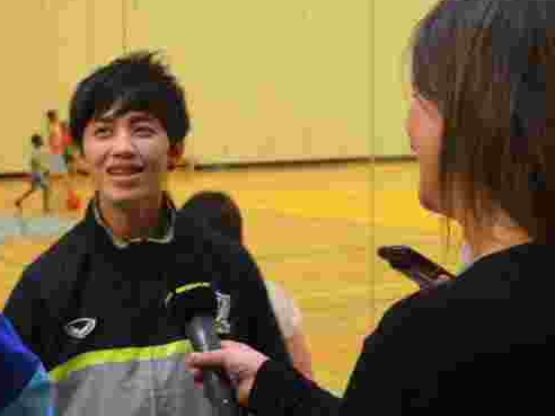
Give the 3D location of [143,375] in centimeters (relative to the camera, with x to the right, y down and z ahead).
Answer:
(-26, 32, 204)

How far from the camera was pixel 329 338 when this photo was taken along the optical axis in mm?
6849

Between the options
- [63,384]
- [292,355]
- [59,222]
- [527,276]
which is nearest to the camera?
[527,276]

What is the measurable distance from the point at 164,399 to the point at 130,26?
15.4 ft

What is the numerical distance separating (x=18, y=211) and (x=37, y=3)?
128 cm

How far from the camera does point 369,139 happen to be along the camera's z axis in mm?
6639

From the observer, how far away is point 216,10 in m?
6.69

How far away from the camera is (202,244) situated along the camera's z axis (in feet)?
7.29

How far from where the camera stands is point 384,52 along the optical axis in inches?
269

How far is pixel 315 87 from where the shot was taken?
6.94 m

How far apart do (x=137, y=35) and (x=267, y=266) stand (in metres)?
1.94

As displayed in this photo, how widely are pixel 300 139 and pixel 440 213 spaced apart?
5.81m

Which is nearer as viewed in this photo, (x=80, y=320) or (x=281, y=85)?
(x=80, y=320)

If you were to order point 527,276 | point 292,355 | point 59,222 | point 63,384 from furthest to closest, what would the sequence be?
point 59,222 > point 292,355 > point 63,384 > point 527,276

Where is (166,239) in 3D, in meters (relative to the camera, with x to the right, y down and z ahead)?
(-0.23, 0.07, 2.19)

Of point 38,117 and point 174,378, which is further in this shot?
point 38,117

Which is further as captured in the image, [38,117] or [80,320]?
[38,117]

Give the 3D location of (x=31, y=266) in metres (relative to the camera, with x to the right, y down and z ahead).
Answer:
(-0.50, 0.12, 2.13)

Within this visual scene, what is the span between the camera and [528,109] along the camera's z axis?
1.12 m

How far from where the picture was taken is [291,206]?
7.32 meters

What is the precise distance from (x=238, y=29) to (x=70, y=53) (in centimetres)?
115

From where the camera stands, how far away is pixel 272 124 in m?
6.93

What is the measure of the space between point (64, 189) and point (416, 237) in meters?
2.30
